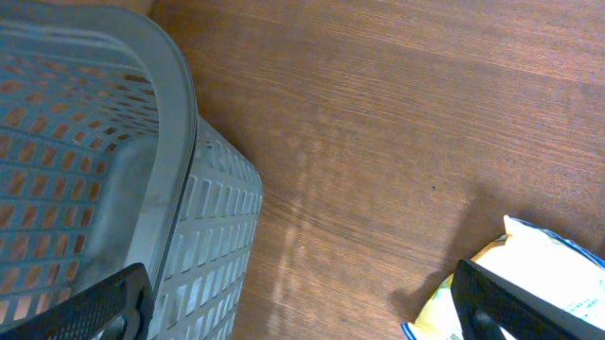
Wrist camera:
| the grey slatted basket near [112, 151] lateral displacement from the gripper axis | Left 0.266 meters. |
| camera range to the grey slatted basket | 0.423 meters. |
